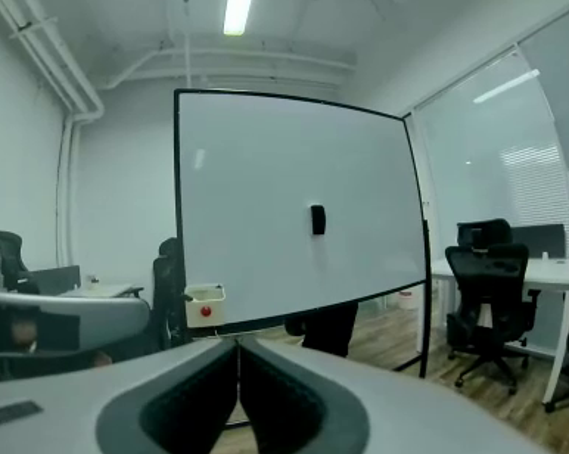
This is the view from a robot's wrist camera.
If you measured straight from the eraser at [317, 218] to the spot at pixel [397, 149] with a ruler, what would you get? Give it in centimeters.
About 62.2 cm.
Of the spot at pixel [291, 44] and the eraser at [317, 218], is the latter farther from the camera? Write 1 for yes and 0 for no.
0
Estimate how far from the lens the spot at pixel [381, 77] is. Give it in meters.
About 2.335 m.
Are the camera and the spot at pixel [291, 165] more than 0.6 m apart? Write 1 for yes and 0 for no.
1
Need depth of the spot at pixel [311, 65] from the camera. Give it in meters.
About 2.657 m.
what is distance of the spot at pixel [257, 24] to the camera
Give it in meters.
About 1.973 m.
